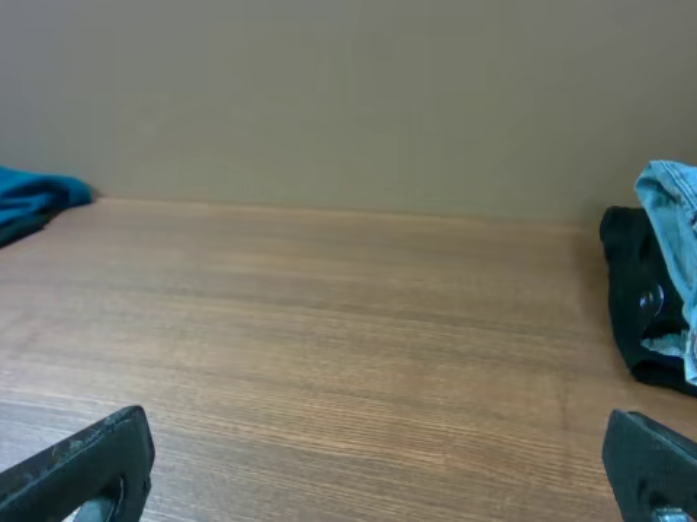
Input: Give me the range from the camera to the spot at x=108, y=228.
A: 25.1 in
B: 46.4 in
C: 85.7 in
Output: A
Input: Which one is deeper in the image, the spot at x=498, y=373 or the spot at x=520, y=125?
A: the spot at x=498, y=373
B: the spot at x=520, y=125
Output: B
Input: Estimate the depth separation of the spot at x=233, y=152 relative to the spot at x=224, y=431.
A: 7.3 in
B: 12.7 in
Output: B
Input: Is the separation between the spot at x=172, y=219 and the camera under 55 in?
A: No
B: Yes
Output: B
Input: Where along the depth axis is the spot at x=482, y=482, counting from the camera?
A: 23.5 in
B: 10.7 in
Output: B
